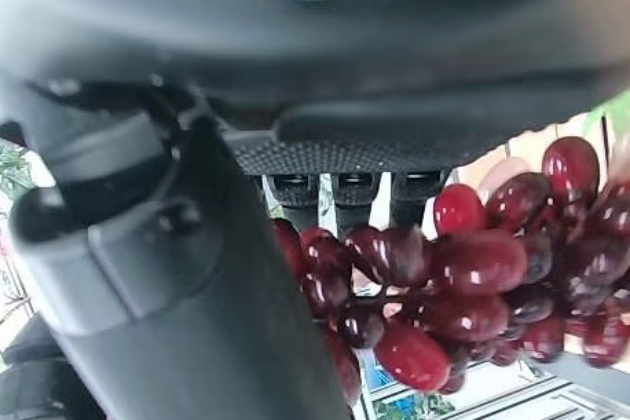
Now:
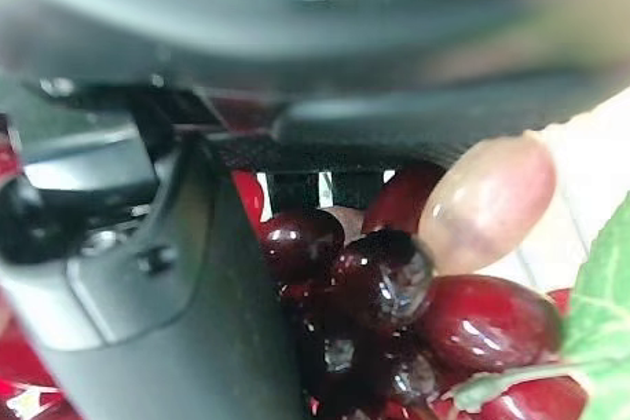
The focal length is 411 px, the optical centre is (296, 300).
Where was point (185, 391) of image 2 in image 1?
moved
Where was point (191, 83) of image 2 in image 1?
on the gripper
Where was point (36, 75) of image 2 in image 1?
on the gripper
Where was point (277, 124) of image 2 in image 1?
on the gripper
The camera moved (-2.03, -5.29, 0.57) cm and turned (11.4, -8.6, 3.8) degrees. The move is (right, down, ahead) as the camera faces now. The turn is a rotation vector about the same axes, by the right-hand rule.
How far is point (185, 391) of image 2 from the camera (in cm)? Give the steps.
Match in image 1: it moved, so can't triangulate
Depth by eye ≈ 6.2 cm
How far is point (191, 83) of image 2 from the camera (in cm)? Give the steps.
Match in image 1: it moves with the camera, so can't triangulate
Depth by eye ≈ 4.7 cm
